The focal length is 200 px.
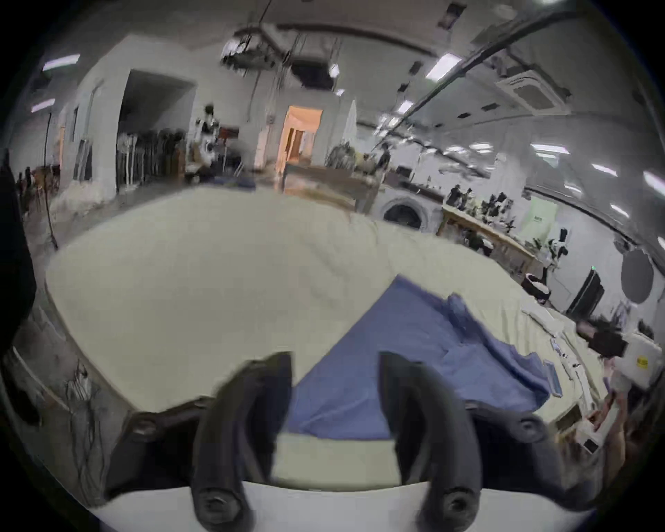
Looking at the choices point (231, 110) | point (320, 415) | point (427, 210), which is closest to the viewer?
point (320, 415)

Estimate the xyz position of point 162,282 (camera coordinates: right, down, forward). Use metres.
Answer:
(-0.341, 0.032, 0.300)

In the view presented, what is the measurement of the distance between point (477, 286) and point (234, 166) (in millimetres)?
5832

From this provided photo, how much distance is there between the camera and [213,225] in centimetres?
52.6

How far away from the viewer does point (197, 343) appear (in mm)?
239

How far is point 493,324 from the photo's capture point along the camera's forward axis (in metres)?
0.48

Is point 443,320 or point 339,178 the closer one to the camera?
point 443,320

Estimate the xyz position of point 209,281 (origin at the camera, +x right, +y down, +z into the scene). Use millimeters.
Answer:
(-249, 30, 346)

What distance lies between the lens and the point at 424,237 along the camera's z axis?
1072mm

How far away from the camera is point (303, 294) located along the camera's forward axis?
396 mm

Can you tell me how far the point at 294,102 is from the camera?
485.1cm

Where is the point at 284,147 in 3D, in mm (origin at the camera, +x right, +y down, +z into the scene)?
(-1640, -4007, 5746)

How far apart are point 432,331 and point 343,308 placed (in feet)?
0.69

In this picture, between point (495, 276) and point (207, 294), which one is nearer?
point (207, 294)

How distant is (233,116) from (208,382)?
6504mm

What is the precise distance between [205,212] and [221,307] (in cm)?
46.2

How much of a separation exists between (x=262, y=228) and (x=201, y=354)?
1.448ft

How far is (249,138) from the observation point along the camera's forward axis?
4.80m

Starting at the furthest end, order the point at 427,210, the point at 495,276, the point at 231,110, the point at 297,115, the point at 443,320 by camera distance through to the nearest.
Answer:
the point at 297,115 > the point at 231,110 > the point at 427,210 > the point at 495,276 > the point at 443,320

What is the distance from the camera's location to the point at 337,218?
902mm

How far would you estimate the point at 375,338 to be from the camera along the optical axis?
0.34 m

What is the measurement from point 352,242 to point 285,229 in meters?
0.24

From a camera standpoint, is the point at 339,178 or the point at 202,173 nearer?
the point at 339,178
